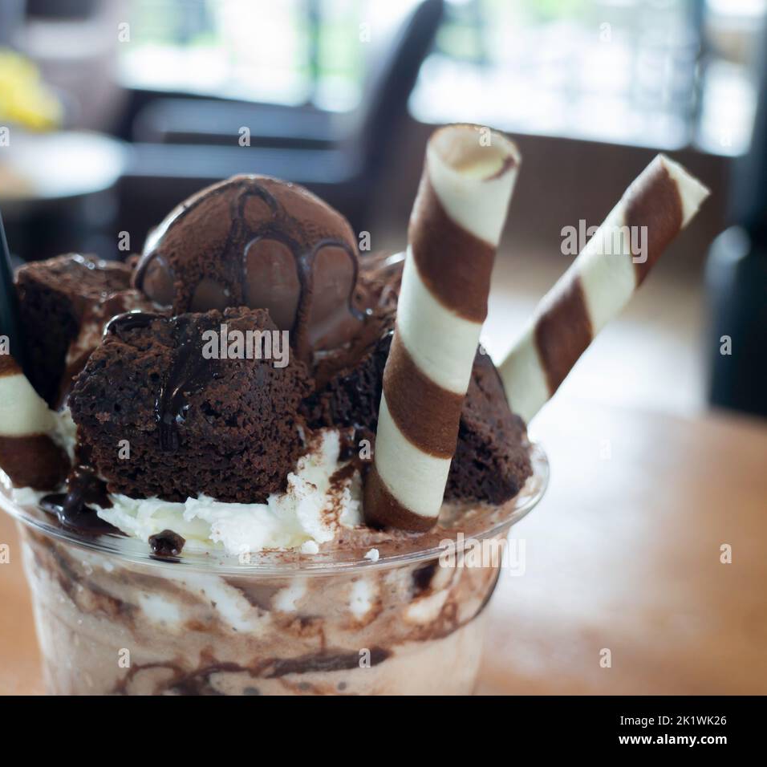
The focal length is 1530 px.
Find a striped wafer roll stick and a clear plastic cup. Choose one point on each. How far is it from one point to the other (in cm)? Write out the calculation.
Striped wafer roll stick: at (440, 319), depth ≈ 23.9 cm
Clear plastic cup: at (260, 608), depth ≈ 25.9 cm
Offset across the image ≈ 5.6 cm
Depth offset = 25.9 - 23.9 = 2.0 cm
Total distance = sqrt(offset across the image^2 + depth offset^2) = sqrt(5.6^2 + 2.0^2) = 5.9 cm
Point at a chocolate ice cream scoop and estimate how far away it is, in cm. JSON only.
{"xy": [259, 259], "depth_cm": 28.1}
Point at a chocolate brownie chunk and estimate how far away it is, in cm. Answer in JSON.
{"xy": [188, 408], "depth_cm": 25.4}
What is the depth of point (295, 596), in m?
0.26
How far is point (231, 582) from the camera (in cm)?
25.7
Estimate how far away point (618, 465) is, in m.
0.41
